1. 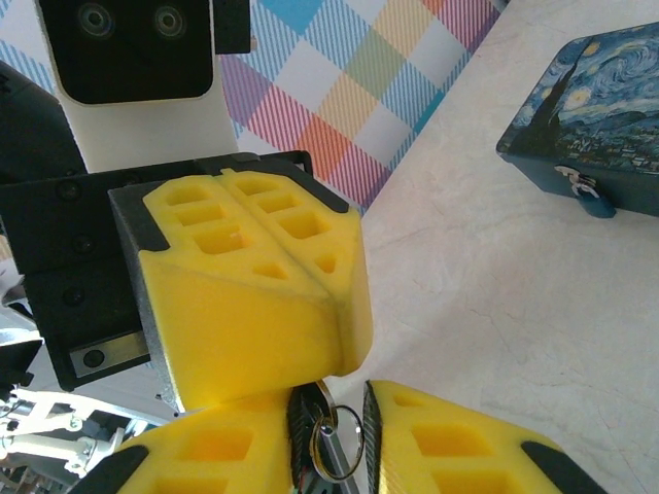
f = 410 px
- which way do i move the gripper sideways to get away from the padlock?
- Left
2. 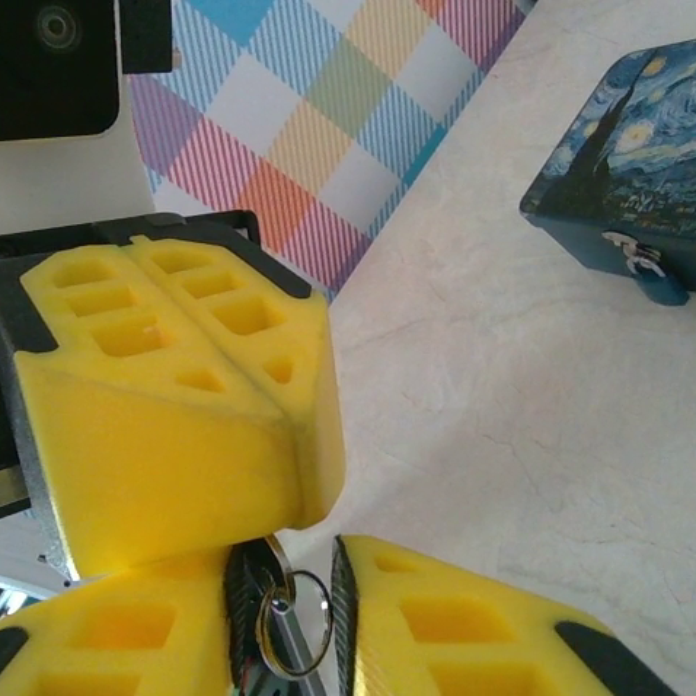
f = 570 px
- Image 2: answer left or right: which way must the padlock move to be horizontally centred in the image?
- Left
